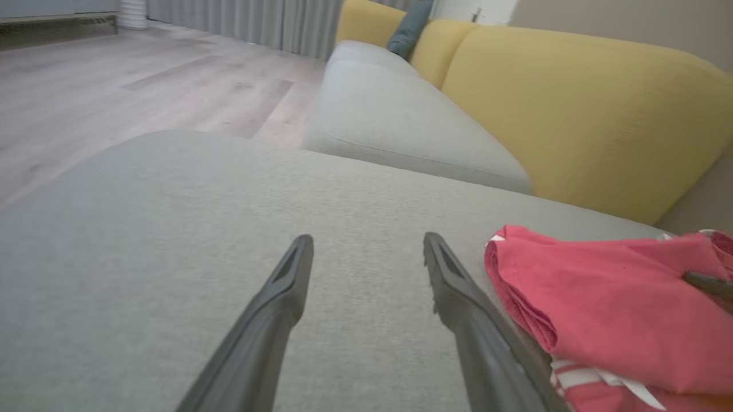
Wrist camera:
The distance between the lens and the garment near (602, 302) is 22 centimeters.
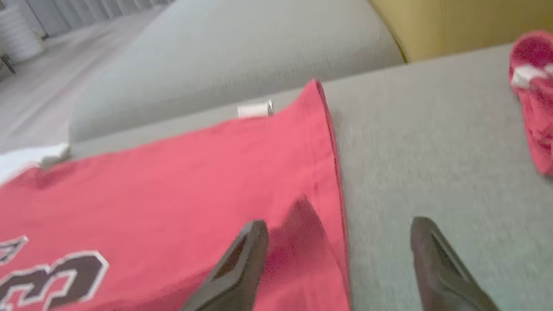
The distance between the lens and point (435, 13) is 46 centimeters.
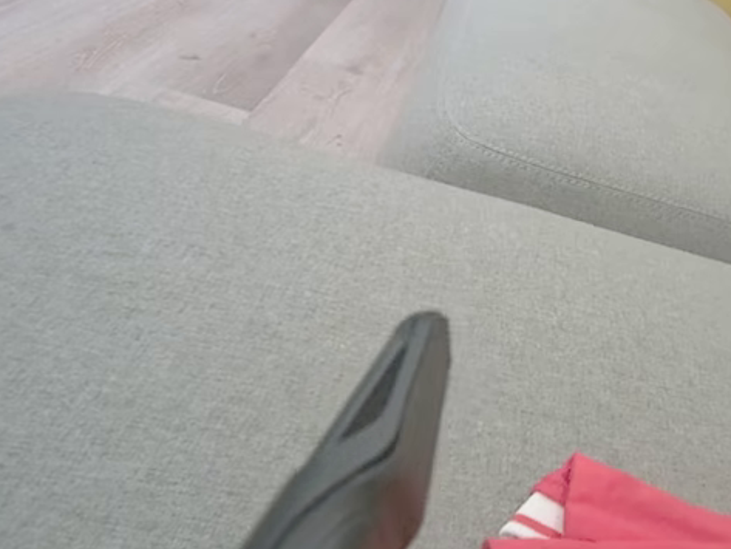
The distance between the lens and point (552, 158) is 63 centimeters.
